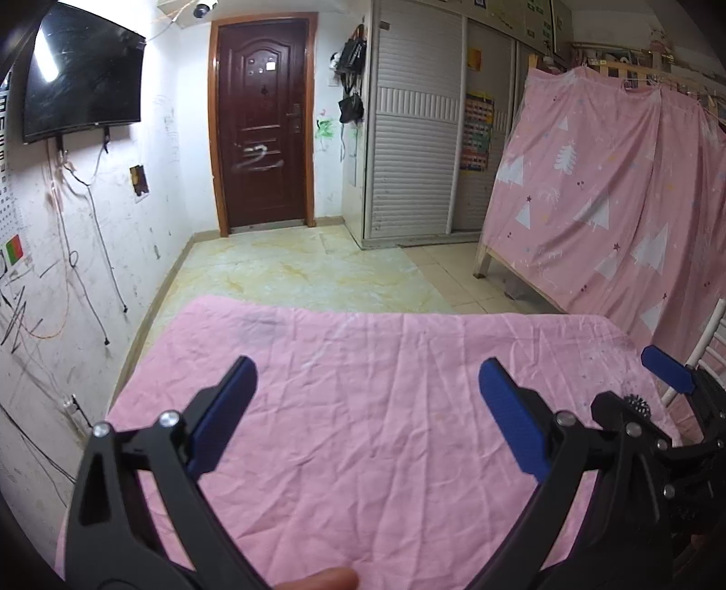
Q1. Depth of the tiled floor near [295, 272] from the viewer?
A1. around 6.0 feet

Q2. Which one's further back, pixel [487, 242] or the wrinkled pink sheet near [363, 430]?
A2. pixel [487, 242]

Q3. What is the distance between the camera and the white wardrobe near [412, 136]?
A3. around 5.8 feet

Q4. Give me the depth of the brown door near [262, 126].
A4. around 6.4 feet

Q5. What distance separates pixel [228, 163] from the camera?
A5. around 6.7 feet

Q6. Can you tell how far pixel [511, 98] is from the camera?
A6. around 5.8 feet

Q7. Compute the depth of pixel [447, 79] in camera coordinates.
A7. around 5.1 feet

Q8. Pixel [480, 187] is how far from the camera?
A8. around 7.2 feet

